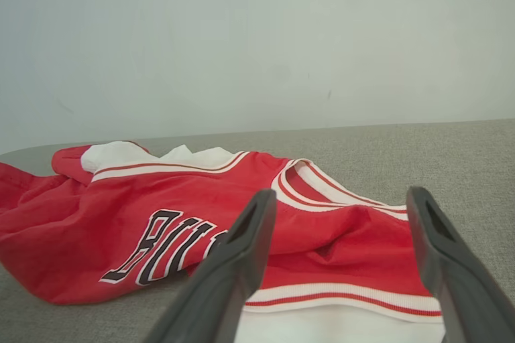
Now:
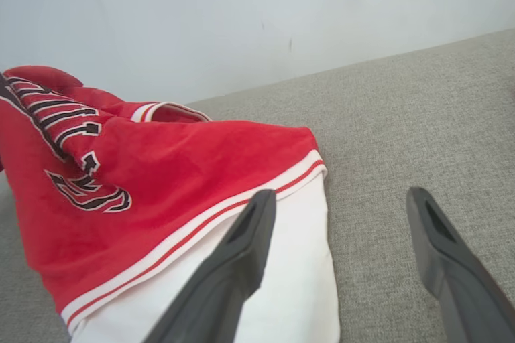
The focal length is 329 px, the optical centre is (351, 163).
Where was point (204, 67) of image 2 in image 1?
[249, 101]
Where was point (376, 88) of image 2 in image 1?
[401, 156]
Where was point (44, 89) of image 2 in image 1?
moved
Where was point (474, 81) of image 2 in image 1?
[487, 166]
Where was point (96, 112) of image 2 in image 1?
moved
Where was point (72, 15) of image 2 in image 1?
[145, 37]
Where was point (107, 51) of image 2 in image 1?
[168, 72]
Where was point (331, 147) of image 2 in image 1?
hidden
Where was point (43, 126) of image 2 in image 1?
moved
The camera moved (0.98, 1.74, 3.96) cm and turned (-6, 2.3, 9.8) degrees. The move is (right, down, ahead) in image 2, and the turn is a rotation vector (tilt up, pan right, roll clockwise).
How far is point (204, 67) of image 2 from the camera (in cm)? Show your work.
Match in image 1: (249, 101)
Lens distortion: small
Without the rotation = (249, 101) rotated by (6, -2.3, -9.8) degrees = (219, 84)
Parallax in y = 84 − 67 = 17 px
Pixels from centre = 84 − 163 = -79 px
Depth = (focal length × move down − pixels from centre × move ahead) ÷ parallax = (329 × 1.74 − (-79) × 3.96) ÷ 17 = (572.46 − (-312.84)) ÷ 17 = 885.3 ÷ 17 = 52.1 cm
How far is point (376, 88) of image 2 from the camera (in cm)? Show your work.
Match in image 1: (401, 156)
Lens distortion: small
Without the rotation = (401, 156) rotated by (6, -2.3, -9.8) degrees = (383, 114)
Parallax in y = 114 − 88 = 26 px
Pixels from centre = 114 − 163 = -49 px
Depth = (focal length × move down − pixels from centre × move ahead) ÷ parallax = (329 × 1.74 − (-49) × 3.96) ÷ 26 = (572.46 − (-194.04)) ÷ 26 = 766.5 ÷ 26 = 29.5 cm
